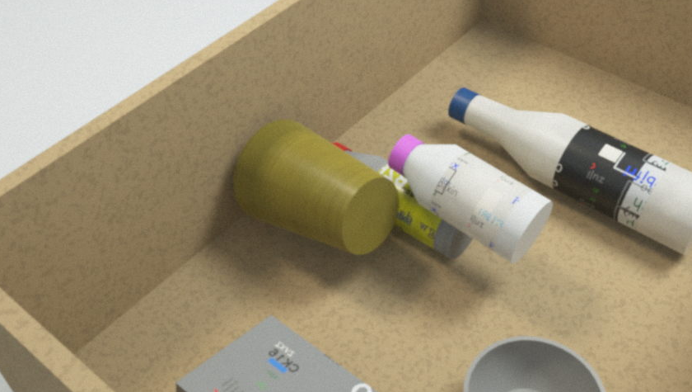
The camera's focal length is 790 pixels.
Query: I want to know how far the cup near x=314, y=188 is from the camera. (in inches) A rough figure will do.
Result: about 23 inches
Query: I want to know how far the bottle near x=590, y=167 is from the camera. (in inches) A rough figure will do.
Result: about 25 inches
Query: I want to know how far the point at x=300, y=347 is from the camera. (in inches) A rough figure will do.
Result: about 21 inches
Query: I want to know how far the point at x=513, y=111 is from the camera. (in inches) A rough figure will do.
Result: about 27 inches
